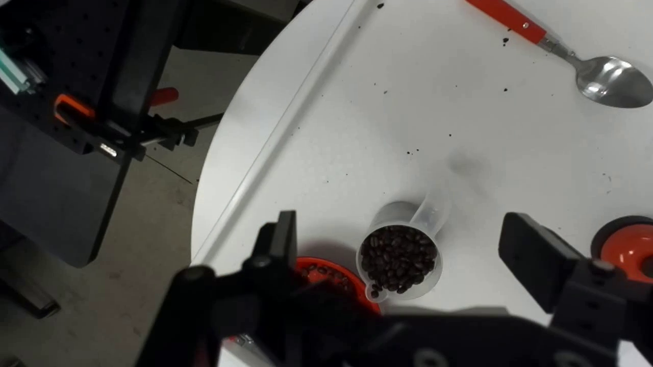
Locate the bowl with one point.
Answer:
[359,285]

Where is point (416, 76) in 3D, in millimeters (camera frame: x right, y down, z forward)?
(96, -116, 400)

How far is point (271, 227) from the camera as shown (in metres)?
0.143

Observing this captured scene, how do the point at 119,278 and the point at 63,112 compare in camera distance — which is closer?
the point at 63,112

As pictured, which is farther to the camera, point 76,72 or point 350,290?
point 350,290

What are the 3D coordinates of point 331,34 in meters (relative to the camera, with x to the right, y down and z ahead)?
(0.006, -0.160, 0.401)

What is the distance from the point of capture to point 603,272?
11.3 centimetres

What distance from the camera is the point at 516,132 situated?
1.294 ft

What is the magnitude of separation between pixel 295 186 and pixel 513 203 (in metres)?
0.253

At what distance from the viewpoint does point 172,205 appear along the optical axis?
139.7 cm

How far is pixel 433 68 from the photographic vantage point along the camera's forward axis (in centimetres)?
39.4

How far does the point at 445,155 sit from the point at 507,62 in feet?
0.362

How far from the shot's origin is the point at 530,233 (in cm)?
14.0

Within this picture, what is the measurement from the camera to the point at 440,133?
0.411 metres

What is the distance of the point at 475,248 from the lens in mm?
440

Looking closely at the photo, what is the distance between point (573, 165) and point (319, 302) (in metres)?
0.401

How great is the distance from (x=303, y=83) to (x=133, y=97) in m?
0.181

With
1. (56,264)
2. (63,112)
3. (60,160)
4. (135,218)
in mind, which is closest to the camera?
(63,112)
